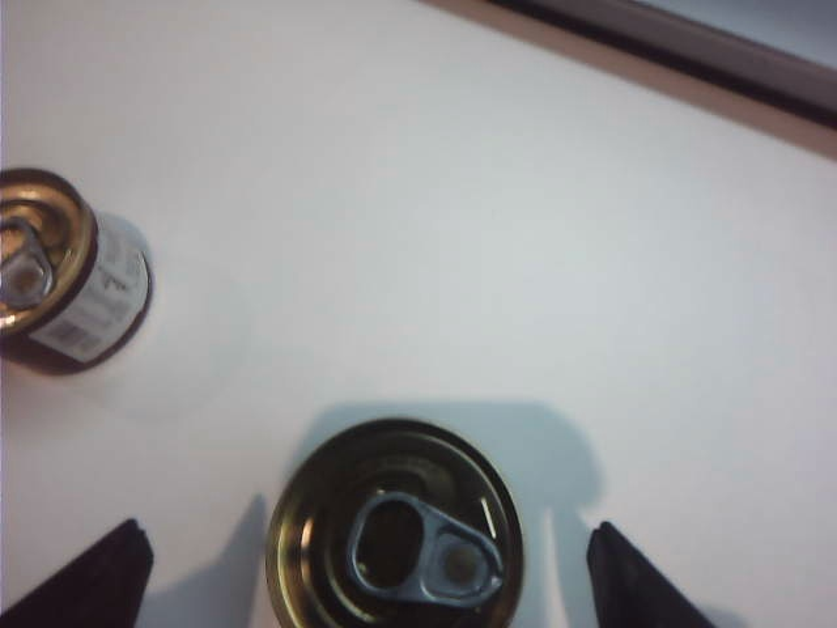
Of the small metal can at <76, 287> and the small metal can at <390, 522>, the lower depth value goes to the small metal can at <390, 522>.
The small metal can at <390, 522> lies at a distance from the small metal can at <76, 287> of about 0.11 m.
